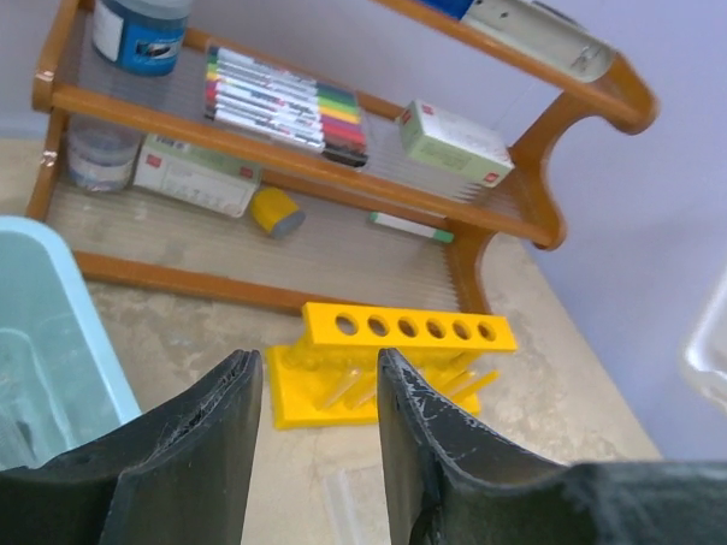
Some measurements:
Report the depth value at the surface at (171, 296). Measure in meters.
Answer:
0.473 meters
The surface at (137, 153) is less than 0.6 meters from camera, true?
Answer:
yes
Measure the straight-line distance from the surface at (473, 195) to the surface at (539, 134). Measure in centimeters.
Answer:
12.7 centimeters
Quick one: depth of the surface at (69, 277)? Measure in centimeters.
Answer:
28.3 centimeters
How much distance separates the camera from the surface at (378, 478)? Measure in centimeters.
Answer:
47.0 centimeters
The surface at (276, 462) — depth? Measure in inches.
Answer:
17.0 inches
